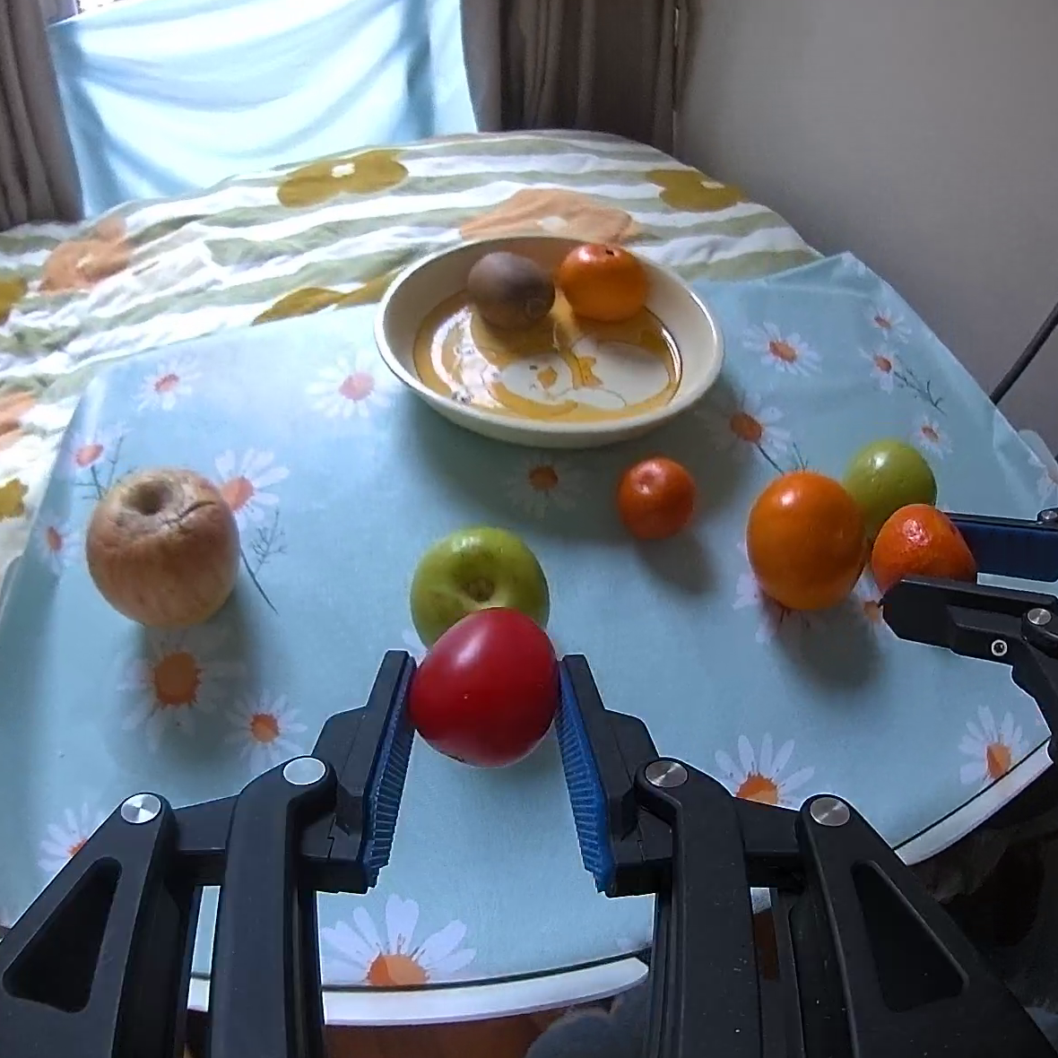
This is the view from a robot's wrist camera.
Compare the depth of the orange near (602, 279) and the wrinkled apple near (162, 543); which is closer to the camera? It looks like the wrinkled apple is nearer.
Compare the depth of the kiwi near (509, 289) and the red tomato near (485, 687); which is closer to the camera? It looks like the red tomato is nearer.
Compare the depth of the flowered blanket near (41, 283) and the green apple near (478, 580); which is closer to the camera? It looks like the green apple is nearer.
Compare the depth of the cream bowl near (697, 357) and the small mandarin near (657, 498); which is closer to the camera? It looks like the small mandarin is nearer.
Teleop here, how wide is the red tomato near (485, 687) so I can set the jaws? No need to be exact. My estimate is 3 cm.
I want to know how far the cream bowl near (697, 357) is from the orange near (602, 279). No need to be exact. Straight line: 7 cm.
